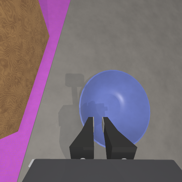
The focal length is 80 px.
Distance from camera: which is greater, the point at (x=48, y=84) or the point at (x=50, y=59)?
point at (x=50, y=59)
Which of these is closer to the viewer: the point at (x=124, y=103) or the point at (x=10, y=60)?
point at (x=124, y=103)
What is the distance between the camera and the bowl seen at (x=115, y=105)? (Unit: centimeters) Number only.
25.8
quick q: the point at (x=72, y=86) under 12 centimeters from the cam? Yes or no?
no
distance camera the point at (x=124, y=84)
(Unit: centimeters) Number only.
24.9
